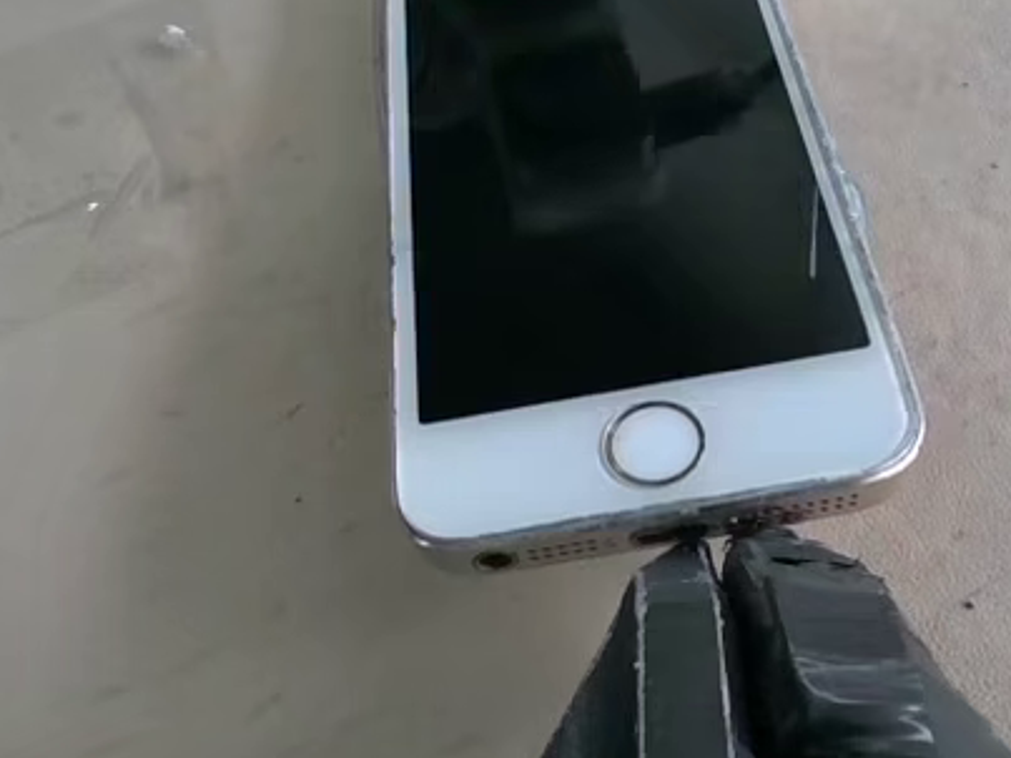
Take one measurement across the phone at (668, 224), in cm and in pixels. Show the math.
Actual span ≈ 5.7 cm
Opposite edges: (392, 231), (856, 220)
Apparent span = √((856 − 392)² + (231 − 220)²) = 464 px
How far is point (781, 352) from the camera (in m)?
0.109
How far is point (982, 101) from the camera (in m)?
0.145
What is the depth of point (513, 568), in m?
0.108
